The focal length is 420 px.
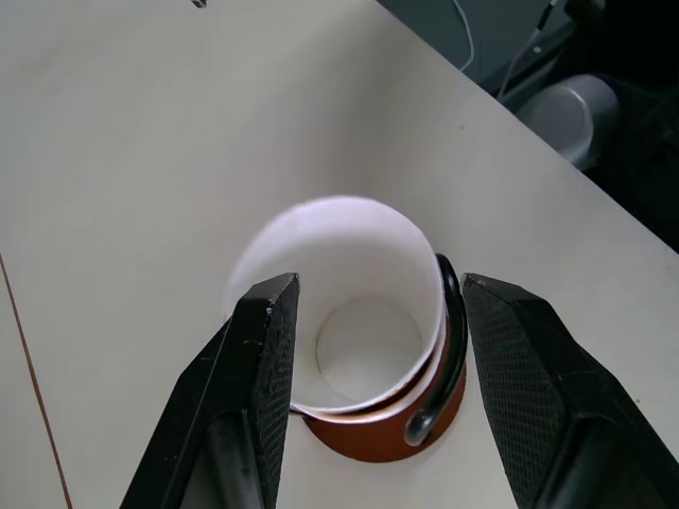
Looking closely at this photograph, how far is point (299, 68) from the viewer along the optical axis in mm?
351

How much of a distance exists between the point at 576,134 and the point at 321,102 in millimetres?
254

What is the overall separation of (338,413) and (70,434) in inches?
8.12

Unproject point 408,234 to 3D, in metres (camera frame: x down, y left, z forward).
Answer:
(-0.009, -0.030, 0.177)

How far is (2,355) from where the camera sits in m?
0.295

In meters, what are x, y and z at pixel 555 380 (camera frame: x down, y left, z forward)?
(0.019, -0.033, 0.063)

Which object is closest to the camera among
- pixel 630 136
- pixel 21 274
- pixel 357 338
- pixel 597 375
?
pixel 597 375

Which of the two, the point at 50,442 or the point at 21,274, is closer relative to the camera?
the point at 50,442

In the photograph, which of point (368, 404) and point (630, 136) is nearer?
point (368, 404)

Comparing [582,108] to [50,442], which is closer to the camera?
[50,442]

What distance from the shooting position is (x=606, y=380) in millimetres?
63

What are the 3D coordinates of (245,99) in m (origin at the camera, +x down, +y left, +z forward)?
(-0.129, 0.077, 0.345)

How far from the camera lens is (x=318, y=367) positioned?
250 mm

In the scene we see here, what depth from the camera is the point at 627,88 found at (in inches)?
14.81

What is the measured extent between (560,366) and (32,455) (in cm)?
32.5

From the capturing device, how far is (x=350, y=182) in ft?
0.982

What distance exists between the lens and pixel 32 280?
0.315 metres

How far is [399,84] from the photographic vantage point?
328 mm

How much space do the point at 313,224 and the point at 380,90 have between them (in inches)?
7.63

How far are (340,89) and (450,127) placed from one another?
95 millimetres

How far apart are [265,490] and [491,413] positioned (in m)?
0.049

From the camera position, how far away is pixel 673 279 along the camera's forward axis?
0.805ft

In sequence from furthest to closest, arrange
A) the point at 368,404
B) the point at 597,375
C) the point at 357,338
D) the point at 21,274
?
the point at 21,274
the point at 357,338
the point at 368,404
the point at 597,375
